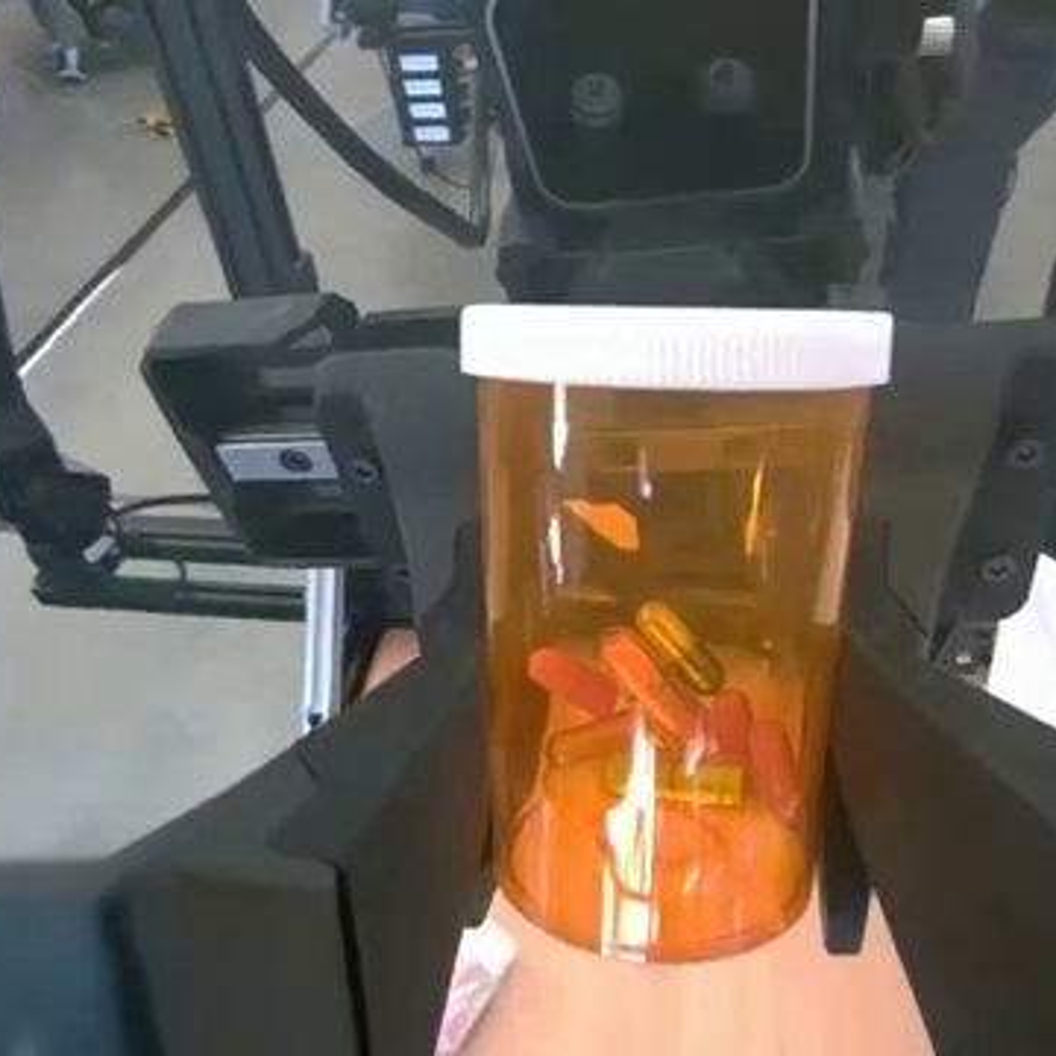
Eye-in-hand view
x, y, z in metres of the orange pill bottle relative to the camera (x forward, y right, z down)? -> [0.089, 0.010, -0.010]
